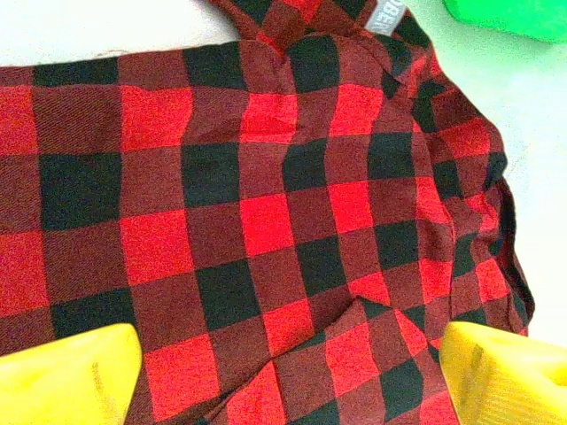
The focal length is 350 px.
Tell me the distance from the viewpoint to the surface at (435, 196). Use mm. Roughly 312 mm.
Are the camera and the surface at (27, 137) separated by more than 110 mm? Yes.
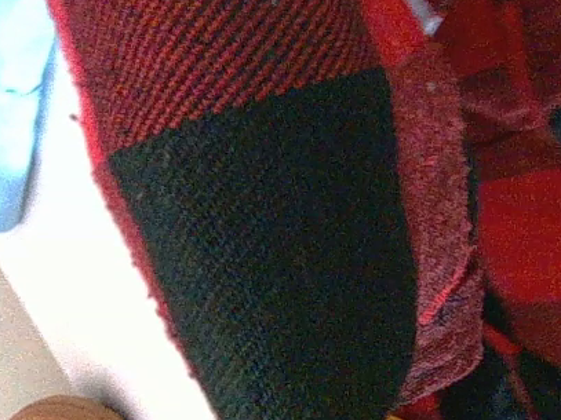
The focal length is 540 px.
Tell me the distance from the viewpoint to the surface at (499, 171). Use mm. Roughly 163 mm.
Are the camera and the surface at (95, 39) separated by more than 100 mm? No.
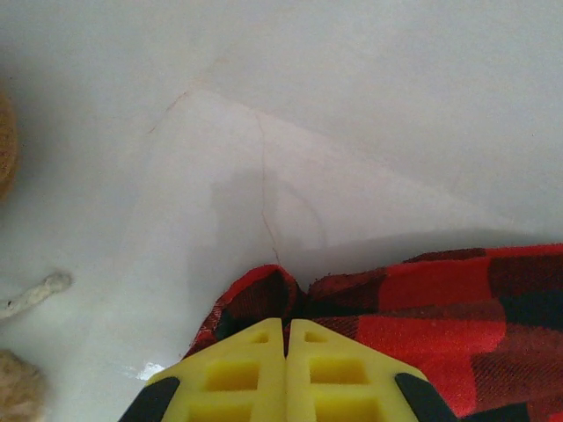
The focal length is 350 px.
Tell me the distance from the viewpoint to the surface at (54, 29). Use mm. Roughly 142 mm.
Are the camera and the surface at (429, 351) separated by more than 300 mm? No.
